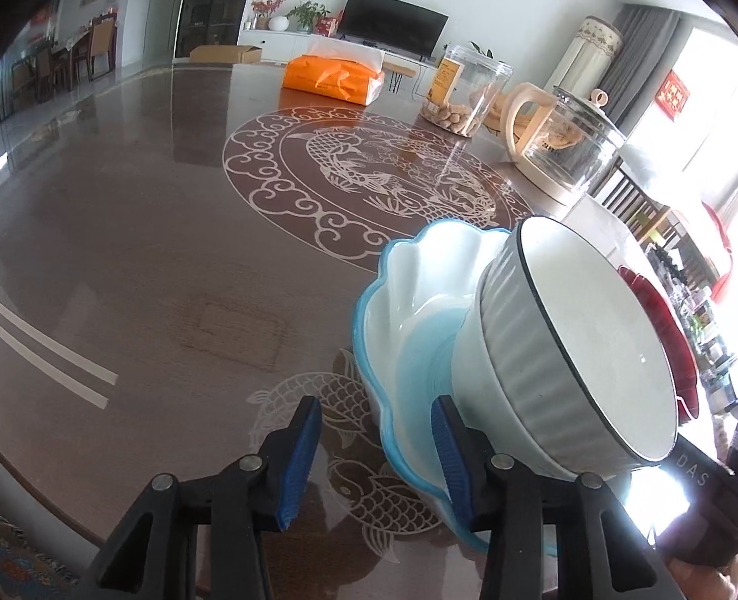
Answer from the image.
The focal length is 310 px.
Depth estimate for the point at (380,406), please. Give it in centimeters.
9.0 centimeters
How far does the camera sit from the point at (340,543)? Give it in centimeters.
9.8 centimeters
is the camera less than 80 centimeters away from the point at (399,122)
Yes
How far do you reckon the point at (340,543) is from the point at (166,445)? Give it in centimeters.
8.6 centimeters
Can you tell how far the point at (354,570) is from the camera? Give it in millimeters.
92 millimeters
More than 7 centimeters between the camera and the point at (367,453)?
Yes
